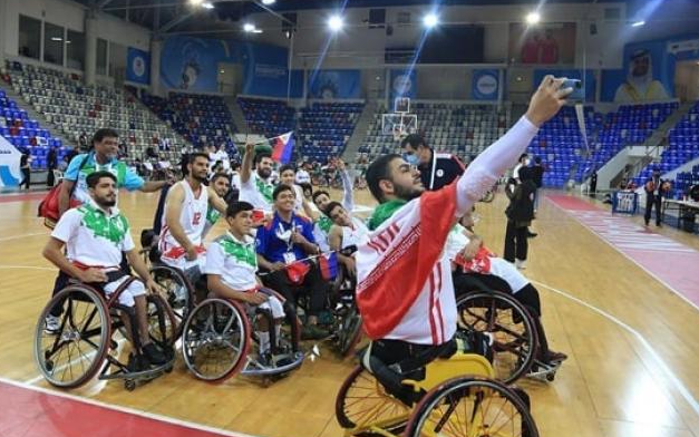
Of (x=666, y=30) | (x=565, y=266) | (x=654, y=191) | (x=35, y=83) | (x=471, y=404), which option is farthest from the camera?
(x=666, y=30)

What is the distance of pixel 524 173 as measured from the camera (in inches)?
251

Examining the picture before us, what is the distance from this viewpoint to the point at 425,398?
1.80 m

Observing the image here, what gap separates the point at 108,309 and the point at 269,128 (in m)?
25.4

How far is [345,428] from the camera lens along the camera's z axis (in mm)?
2517

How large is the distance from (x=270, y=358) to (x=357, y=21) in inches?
1018

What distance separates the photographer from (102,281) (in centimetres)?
297

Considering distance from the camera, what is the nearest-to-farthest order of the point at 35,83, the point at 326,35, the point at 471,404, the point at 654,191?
the point at 471,404
the point at 654,191
the point at 35,83
the point at 326,35

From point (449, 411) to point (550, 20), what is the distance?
2557 cm

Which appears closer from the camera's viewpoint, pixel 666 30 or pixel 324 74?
pixel 666 30

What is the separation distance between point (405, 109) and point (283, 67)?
7.65 meters

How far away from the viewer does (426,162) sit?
3761 mm

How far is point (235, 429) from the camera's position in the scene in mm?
2574

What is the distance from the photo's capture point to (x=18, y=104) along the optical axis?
679 inches

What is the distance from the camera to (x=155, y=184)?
416 centimetres

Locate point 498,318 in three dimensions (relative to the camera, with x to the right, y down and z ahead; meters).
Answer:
(0.91, 0.61, 3.58)

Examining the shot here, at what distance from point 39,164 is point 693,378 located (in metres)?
16.3

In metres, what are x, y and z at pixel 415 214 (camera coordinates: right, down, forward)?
(0.19, -0.01, 1.69)

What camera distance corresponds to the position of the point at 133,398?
285 centimetres

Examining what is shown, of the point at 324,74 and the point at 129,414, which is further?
the point at 324,74

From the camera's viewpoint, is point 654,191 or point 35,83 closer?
point 654,191

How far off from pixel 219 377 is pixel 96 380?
628 millimetres

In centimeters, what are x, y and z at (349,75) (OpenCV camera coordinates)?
(0, -701, 2840)
